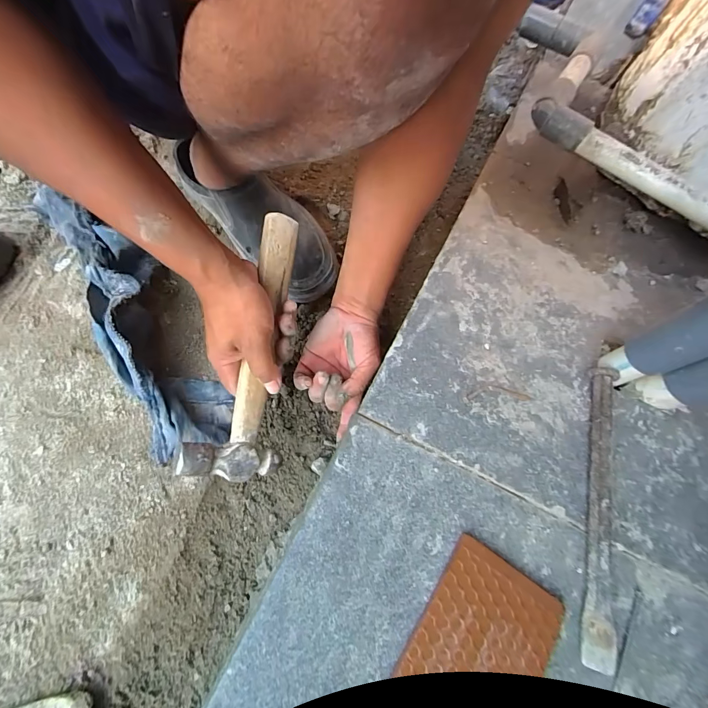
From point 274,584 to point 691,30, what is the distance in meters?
0.67

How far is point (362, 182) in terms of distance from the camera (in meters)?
0.36

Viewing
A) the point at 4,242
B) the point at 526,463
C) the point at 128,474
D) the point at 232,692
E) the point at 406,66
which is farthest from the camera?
the point at 4,242

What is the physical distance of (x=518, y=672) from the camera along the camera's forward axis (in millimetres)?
253

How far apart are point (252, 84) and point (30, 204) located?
483 millimetres

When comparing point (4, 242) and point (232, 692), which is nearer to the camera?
point (232, 692)

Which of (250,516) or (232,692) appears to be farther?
(250,516)

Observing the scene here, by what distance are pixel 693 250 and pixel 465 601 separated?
48.2 centimetres

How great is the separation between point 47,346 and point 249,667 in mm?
386

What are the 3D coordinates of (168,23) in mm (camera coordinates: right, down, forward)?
(-90, -161, 175)

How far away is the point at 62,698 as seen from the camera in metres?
0.30

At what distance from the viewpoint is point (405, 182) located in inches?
13.10

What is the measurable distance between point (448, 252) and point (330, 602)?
1.157ft

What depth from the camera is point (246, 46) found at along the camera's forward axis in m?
0.16

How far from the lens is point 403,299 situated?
511 mm

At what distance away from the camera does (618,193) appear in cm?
47.2

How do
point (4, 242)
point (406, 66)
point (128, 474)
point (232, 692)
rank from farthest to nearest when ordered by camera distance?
point (4, 242)
point (128, 474)
point (232, 692)
point (406, 66)

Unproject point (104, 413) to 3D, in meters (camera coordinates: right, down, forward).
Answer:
(-0.267, 0.063, 0.384)

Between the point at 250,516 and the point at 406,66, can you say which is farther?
the point at 250,516

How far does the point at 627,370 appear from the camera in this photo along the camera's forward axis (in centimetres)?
33.1

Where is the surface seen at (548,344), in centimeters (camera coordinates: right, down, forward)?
(20.1, -1.0, 37.0)

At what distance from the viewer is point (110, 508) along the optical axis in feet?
1.16

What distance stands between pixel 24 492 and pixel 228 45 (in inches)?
16.74
